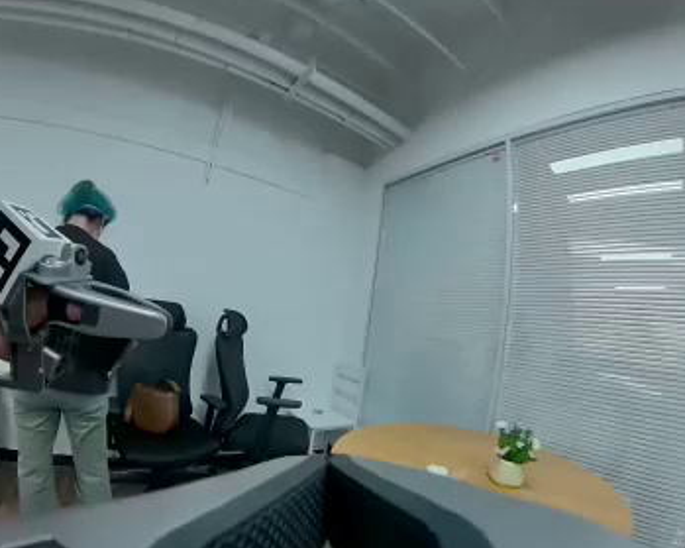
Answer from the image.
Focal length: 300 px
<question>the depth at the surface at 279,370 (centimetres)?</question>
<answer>212.8 centimetres</answer>
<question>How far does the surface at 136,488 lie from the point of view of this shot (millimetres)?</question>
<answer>1246 millimetres</answer>
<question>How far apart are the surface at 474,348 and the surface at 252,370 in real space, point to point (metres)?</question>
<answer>1.502 metres</answer>
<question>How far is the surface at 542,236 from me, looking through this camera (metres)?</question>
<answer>1.364 metres</answer>
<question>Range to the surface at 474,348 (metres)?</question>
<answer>1.552 metres</answer>
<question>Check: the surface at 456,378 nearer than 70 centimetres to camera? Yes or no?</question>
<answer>No</answer>
